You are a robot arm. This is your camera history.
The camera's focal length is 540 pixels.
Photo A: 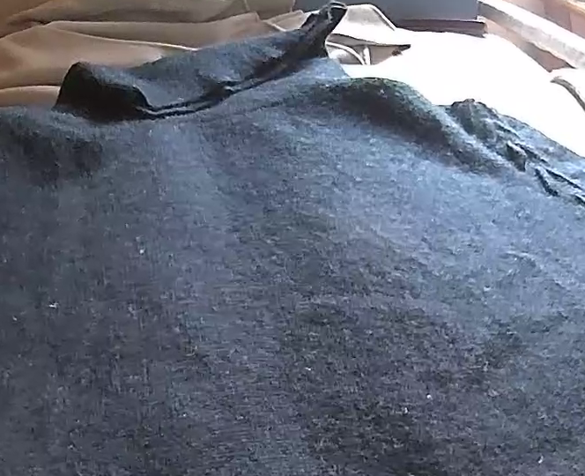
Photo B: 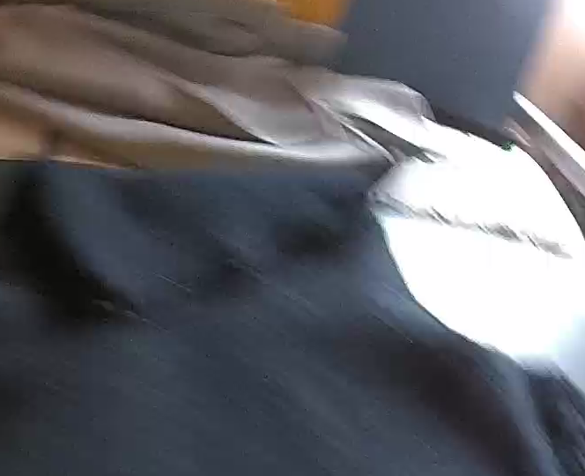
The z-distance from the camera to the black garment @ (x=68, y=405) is 14.6 cm.
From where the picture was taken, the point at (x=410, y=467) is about 16.9 cm away.
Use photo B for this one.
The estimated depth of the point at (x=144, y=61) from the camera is 56.6 cm.
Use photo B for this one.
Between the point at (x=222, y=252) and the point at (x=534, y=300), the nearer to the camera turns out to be the point at (x=222, y=252).
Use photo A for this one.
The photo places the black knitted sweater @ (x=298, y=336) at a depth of 16.4 cm.
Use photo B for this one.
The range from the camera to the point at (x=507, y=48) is 83.4 cm.
